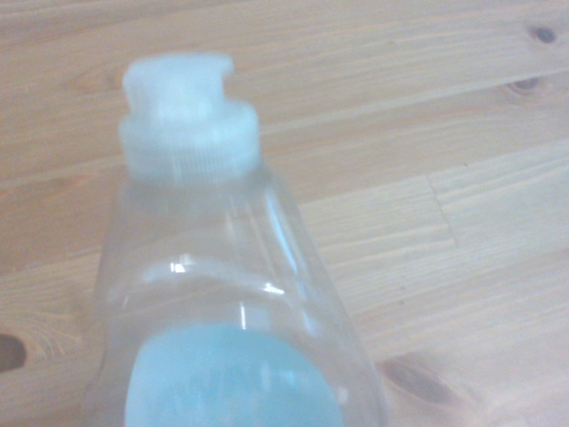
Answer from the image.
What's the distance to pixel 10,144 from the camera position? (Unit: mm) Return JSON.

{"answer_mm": 302}

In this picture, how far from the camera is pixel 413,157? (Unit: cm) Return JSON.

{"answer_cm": 33.3}

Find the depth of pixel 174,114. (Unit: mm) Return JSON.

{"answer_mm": 314}

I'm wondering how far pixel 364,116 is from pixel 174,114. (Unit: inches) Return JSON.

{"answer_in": 4.5}

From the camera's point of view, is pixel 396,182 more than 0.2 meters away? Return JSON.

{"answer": true}

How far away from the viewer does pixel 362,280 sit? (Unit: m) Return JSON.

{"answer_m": 0.302}

